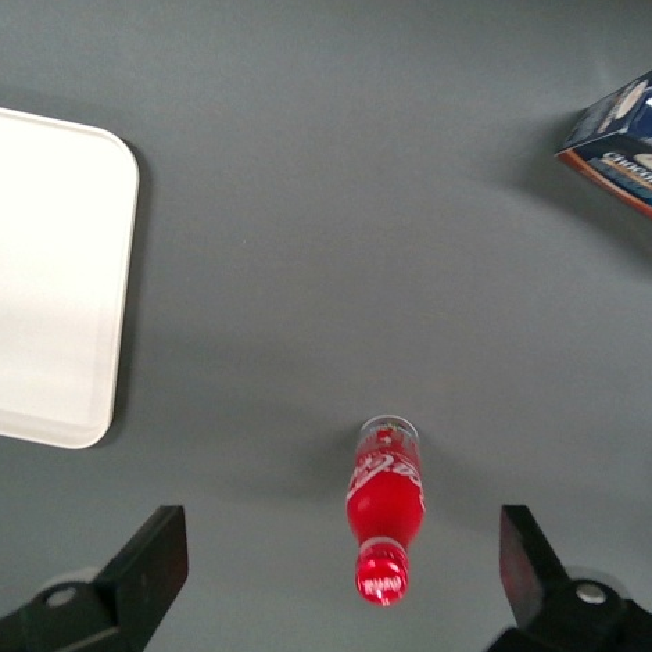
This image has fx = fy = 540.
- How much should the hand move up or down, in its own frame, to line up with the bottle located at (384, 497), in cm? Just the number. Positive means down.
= 7.4
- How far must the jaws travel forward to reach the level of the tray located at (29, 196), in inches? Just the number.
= 11.4
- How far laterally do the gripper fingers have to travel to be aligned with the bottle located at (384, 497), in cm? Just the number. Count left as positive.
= -1.7
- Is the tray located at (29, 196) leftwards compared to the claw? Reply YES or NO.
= YES
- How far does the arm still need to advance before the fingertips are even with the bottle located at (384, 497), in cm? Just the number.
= 17.4
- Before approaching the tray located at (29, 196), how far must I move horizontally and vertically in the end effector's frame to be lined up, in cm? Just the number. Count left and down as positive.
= (26.8, -12.7)
